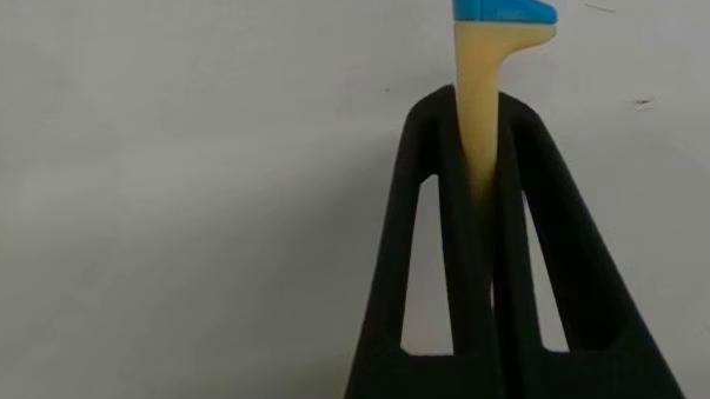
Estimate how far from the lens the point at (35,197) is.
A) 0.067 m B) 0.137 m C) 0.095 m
B)
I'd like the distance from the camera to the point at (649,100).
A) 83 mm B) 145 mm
B)
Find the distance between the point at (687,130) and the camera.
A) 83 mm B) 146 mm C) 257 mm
B)
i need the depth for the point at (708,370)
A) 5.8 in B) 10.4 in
A)
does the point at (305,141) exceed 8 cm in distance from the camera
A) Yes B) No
A)
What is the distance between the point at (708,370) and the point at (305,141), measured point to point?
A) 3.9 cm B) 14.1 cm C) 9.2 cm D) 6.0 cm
C)
